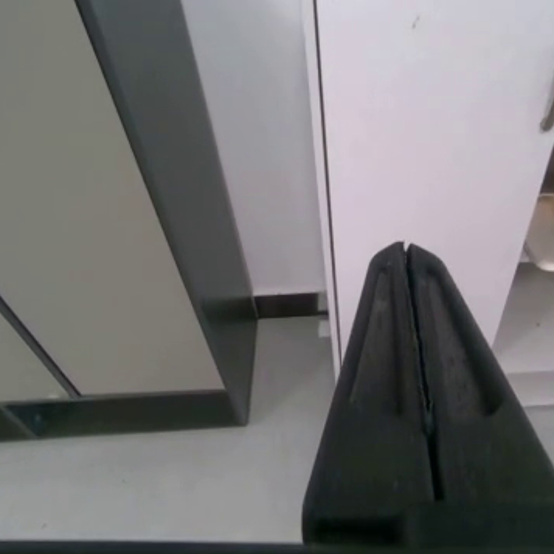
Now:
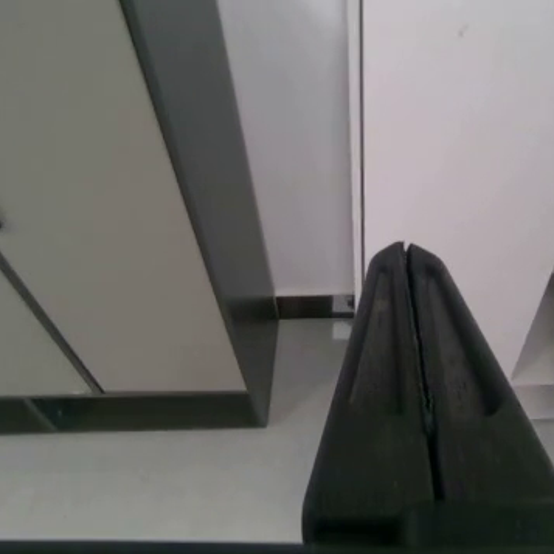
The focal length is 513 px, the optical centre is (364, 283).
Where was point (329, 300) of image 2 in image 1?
[311, 298]
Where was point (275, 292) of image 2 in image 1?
[253, 292]
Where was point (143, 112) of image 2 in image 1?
[105, 111]
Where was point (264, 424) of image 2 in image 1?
[245, 423]
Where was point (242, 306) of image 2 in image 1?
[219, 306]
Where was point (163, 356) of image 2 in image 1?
[139, 357]
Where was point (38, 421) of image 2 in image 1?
[15, 428]
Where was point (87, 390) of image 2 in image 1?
[64, 394]
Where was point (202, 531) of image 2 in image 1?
[185, 531]
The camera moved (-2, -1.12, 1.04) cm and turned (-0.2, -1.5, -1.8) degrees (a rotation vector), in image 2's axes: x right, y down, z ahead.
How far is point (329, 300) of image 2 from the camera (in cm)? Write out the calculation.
Match in image 1: (311, 298)
Lens distortion: small
Without the rotation = (311, 298) rotated by (0.2, 1.5, 1.8) degrees = (324, 295)
Shift in x = 324 − 329 = -5 px, too small to triangulate
Depth by eye ≈ 110.7 cm
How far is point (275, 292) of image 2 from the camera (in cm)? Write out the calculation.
Match in image 1: (253, 292)
Lens distortion: small
Without the rotation = (253, 292) rotated by (0.2, 1.5, 1.8) degrees = (267, 287)
Shift in x = 267 − 275 = -8 px, too small to triangulate
Depth by eye ≈ 108.4 cm
